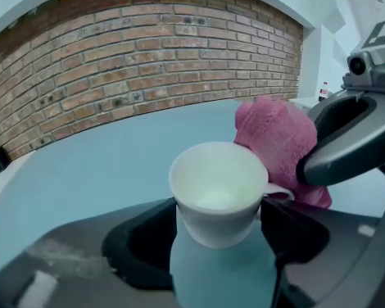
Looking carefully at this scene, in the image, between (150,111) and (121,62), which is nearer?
(121,62)

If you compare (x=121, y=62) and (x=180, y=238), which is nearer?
(x=180, y=238)

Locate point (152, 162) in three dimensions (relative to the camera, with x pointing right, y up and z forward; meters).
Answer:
(-0.087, -0.020, 0.274)

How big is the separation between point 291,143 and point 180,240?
0.519ft

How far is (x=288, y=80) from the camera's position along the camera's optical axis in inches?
28.92

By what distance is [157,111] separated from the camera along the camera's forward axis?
595 millimetres

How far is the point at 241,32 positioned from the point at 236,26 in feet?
0.173

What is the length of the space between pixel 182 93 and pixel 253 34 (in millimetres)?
585

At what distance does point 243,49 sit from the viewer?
0.523 meters

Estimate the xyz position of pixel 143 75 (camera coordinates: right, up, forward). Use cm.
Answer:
(-23.3, 34.6, 48.3)

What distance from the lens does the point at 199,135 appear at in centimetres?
34.5

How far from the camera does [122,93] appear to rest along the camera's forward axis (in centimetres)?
49.6

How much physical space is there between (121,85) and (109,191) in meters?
0.482

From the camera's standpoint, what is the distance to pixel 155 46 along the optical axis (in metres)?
0.428

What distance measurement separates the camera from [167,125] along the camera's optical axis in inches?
17.23

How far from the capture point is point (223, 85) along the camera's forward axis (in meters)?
0.620

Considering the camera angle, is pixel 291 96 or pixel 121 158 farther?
pixel 291 96

